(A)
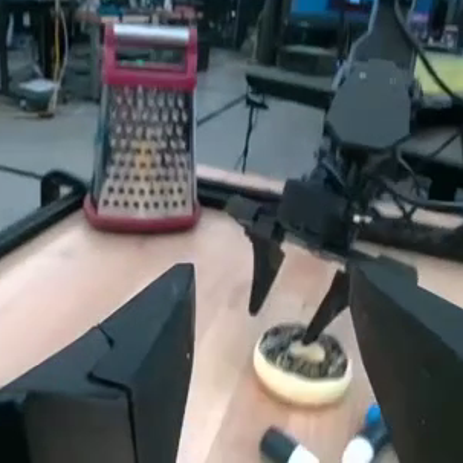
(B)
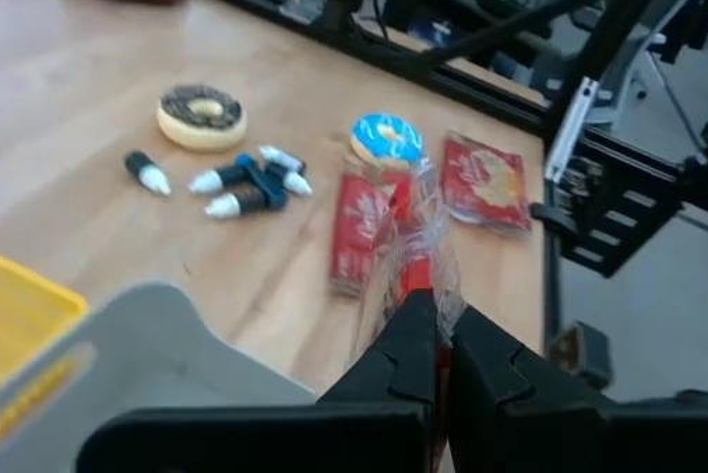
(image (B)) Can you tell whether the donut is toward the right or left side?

Left

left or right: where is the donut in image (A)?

Right

